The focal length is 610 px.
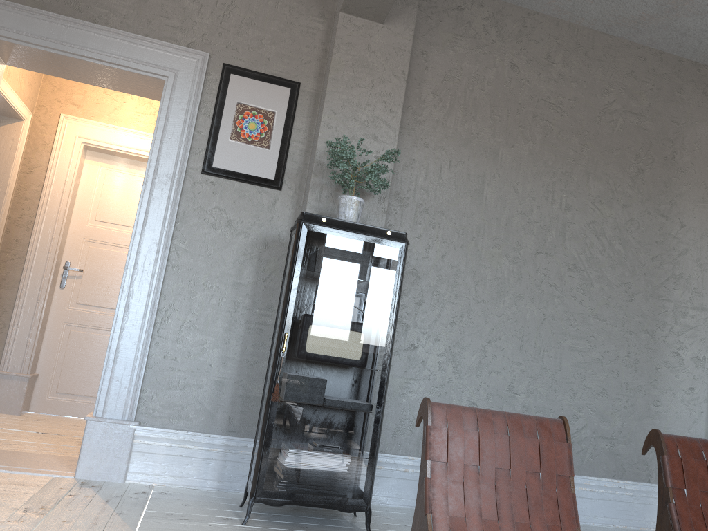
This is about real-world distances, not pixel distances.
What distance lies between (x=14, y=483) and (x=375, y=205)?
2.26 m

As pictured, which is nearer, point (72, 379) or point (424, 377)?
point (424, 377)

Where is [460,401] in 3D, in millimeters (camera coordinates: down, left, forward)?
(827, -485, 3729)

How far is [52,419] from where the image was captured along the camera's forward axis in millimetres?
4715

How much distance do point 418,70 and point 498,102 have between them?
0.58 meters

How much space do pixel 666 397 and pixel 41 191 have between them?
4922mm

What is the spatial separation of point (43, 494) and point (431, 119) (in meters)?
2.91

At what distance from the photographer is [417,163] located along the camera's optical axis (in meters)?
3.83

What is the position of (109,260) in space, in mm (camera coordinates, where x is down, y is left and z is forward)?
(-43, 2270, 5133)

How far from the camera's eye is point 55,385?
194 inches

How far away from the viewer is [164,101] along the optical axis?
3.45 metres

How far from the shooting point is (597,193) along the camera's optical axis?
13.6ft

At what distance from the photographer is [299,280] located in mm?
2929

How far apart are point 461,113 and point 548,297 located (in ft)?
4.31

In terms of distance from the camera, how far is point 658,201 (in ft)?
14.0

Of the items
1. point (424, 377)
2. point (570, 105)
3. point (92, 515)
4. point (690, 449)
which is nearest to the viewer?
point (690, 449)

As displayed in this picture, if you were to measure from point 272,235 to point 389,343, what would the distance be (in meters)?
1.02

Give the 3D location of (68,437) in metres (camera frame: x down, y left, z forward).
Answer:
(1.15, 2.10, 4.12)

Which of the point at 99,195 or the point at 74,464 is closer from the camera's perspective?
the point at 74,464

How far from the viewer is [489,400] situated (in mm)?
3781

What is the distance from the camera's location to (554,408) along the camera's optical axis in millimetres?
3887

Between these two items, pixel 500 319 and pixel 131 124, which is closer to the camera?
pixel 500 319

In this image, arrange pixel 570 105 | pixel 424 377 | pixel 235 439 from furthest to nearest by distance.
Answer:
1. pixel 570 105
2. pixel 424 377
3. pixel 235 439
